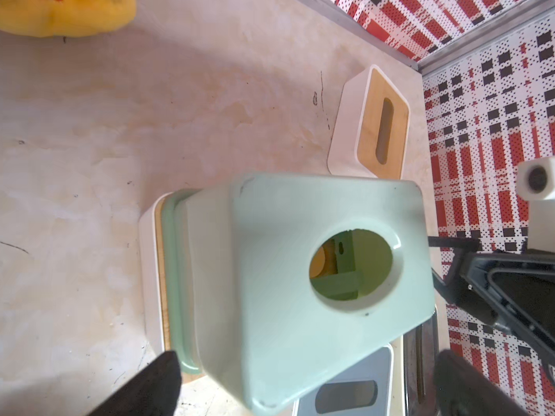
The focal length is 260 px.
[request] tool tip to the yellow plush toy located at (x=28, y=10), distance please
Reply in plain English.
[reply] It measures 28.5 centimetres.
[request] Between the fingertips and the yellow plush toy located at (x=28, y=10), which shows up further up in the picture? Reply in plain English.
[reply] The yellow plush toy located at (x=28, y=10) is further up in the picture.
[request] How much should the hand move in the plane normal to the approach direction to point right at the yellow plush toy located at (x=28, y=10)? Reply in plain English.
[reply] Move the gripper 19.6 centimetres to the left and 12.6 centimetres up.
